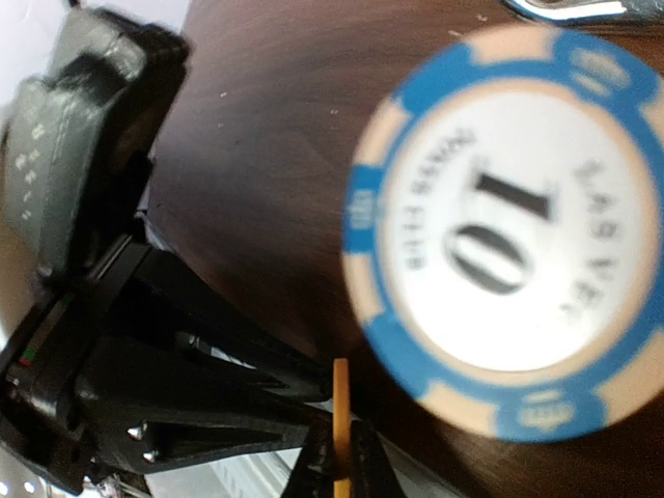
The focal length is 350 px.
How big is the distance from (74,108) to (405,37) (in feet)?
0.327

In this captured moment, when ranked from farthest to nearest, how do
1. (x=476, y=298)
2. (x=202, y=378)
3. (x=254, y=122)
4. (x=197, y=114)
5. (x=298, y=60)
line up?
(x=197, y=114), (x=254, y=122), (x=298, y=60), (x=202, y=378), (x=476, y=298)

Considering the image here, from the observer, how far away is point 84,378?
2.82 inches

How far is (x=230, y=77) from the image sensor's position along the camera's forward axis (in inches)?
8.03

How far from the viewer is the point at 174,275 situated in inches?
4.27

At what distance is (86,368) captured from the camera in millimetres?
74

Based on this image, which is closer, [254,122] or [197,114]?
[254,122]

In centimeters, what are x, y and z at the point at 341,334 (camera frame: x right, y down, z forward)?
(0.2, 3.1, 12.4)

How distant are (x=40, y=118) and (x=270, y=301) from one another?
130 mm

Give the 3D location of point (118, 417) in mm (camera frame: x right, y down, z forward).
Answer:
(-62, 48, 79)

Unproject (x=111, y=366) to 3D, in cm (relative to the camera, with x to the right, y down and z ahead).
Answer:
(-6.1, 3.2, 7.8)

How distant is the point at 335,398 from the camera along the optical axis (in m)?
0.089

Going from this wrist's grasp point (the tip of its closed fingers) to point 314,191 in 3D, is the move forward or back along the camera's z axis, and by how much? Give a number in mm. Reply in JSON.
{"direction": "forward", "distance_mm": 44}

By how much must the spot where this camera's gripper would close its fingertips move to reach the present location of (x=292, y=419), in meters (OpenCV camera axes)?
(-0.016, -0.001, 0.008)

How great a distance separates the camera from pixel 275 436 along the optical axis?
10.8cm

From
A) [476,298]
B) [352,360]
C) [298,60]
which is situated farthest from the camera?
[298,60]

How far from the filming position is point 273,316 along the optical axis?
6.24 inches

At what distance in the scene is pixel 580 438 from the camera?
6.1 cm

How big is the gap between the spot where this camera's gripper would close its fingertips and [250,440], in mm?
39

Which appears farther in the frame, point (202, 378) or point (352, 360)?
point (352, 360)

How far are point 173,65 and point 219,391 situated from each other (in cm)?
8.5

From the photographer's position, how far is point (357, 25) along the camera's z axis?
118 mm

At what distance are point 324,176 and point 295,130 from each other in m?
0.031

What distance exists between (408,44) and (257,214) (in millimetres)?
105

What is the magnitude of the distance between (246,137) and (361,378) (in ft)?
0.446

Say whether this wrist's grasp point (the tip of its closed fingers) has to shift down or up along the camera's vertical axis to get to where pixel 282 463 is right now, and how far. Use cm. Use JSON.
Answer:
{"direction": "down", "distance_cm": 5.4}

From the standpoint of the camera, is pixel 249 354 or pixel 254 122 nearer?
pixel 249 354
